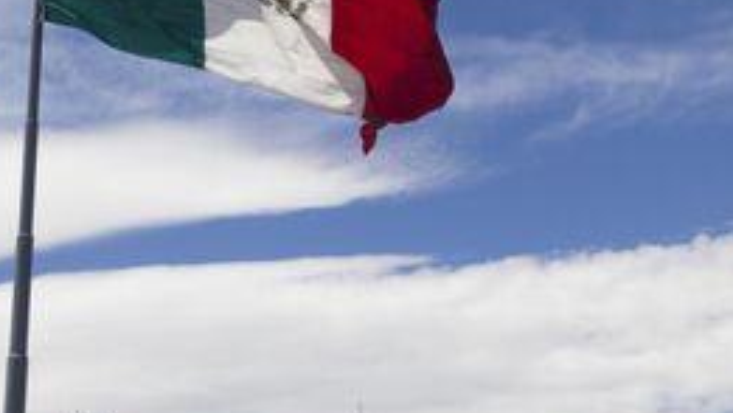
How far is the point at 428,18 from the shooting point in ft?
67.0

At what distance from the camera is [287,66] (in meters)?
19.6

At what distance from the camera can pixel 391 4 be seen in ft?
66.3

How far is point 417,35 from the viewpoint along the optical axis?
66.5 feet

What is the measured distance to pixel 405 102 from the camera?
20.1 metres

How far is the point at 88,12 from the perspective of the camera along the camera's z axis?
61.0ft

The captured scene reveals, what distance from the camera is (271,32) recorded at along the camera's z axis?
64.8 feet

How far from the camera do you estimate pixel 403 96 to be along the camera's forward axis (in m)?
20.1

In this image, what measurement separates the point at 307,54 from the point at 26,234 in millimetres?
4813

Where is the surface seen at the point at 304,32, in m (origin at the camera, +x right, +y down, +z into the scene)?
(-0.85, -2.40, 19.90)

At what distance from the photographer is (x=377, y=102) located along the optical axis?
19.9 metres

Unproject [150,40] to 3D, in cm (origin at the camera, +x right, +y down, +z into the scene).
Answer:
(-286, -219, 1899)

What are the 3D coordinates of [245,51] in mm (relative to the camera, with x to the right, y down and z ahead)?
(-1630, -2089, 19484)

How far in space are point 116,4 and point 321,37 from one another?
288cm
